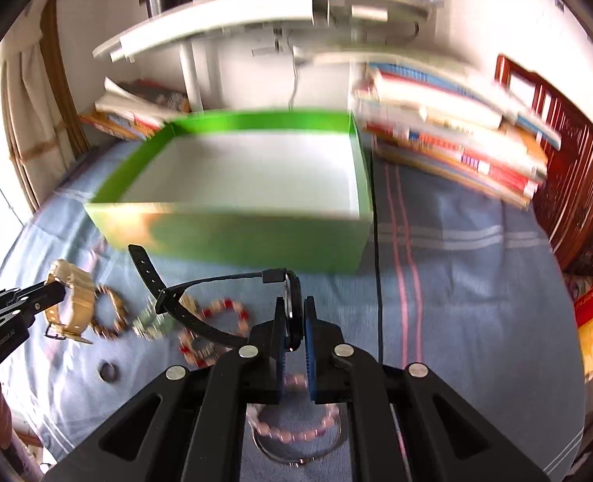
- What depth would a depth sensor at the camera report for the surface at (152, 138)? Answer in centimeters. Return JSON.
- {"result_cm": 27.3}
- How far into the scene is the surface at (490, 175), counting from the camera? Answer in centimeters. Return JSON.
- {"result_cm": 26.3}
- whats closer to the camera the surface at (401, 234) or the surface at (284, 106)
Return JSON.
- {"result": "surface at (401, 234)"}
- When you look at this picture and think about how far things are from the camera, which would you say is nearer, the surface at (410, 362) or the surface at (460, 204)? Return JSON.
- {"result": "surface at (410, 362)"}
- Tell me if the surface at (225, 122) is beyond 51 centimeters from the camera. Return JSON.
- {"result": false}
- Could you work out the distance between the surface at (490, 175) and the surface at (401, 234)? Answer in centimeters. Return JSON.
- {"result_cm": 20.2}
